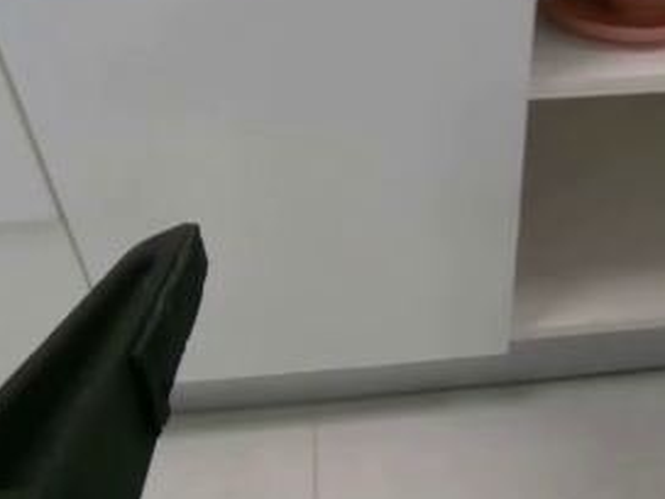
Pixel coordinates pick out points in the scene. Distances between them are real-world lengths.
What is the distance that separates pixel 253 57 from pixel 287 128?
0.06 metres

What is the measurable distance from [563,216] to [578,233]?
3.2 cm

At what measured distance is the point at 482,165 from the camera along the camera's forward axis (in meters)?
0.66

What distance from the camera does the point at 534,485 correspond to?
2.569ft

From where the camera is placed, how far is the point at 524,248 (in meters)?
0.88

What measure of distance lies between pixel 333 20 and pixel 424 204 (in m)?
0.17

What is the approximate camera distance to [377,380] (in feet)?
2.88

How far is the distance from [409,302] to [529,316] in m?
0.15

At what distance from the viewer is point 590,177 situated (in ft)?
3.12

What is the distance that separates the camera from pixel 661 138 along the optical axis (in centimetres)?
98.4

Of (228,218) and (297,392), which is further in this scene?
(297,392)

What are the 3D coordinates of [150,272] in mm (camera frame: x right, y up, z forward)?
(-25, -3, 121)

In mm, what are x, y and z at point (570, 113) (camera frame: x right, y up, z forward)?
(314, 179, 1030)

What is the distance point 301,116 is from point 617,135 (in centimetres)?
53.5

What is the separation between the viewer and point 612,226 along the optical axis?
0.89 metres

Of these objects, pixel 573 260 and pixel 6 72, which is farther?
pixel 573 260

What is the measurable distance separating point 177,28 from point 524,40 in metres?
0.25

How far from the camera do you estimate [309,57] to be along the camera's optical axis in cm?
59.8

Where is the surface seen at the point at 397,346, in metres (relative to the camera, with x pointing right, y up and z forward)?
(0.065, -0.093, 0.777)

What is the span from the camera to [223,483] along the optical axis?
0.83 m

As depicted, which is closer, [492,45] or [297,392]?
[492,45]
